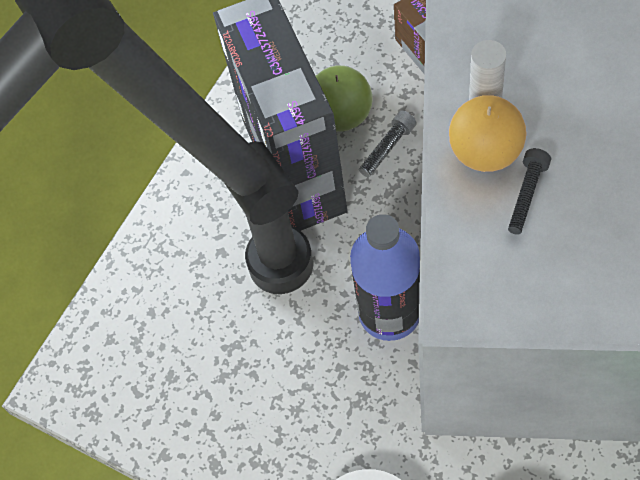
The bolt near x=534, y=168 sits 97 centimeters from the camera.
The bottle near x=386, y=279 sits 106 centimeters from the camera.
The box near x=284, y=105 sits 109 centimeters from the camera.
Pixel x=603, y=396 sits 100 centimeters from the camera.
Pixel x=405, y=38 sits 132 centimeters from the camera.
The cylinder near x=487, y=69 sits 95 centimeters from the camera.
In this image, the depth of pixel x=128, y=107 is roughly 247 centimeters.
